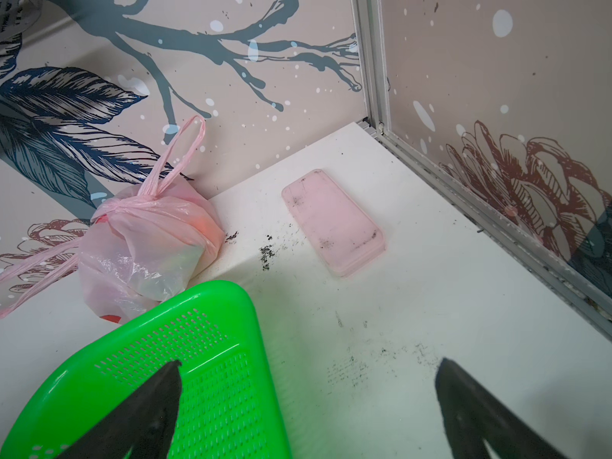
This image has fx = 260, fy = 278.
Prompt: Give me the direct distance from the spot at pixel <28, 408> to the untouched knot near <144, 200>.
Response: 25.5 cm

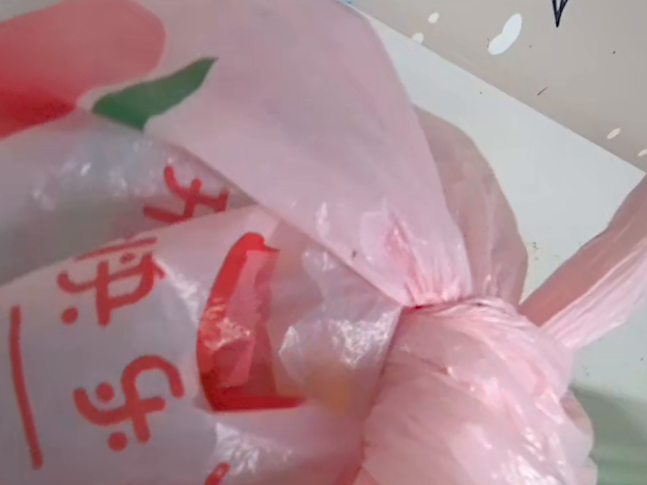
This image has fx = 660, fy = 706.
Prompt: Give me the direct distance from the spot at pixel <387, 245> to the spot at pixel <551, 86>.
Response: 44.8 cm

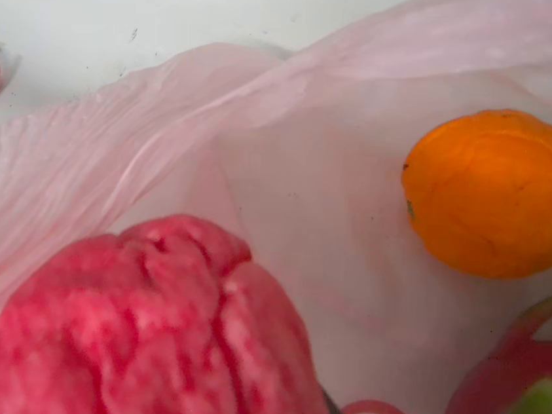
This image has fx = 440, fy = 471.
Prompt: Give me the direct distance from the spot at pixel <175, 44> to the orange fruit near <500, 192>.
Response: 22.8 cm

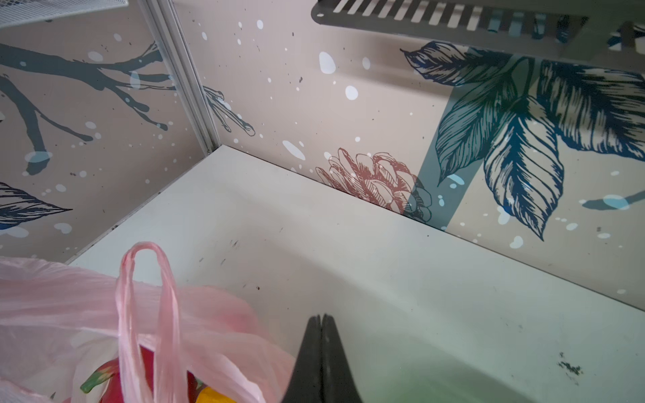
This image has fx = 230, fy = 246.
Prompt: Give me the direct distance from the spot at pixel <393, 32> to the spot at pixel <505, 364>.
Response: 41.7 cm

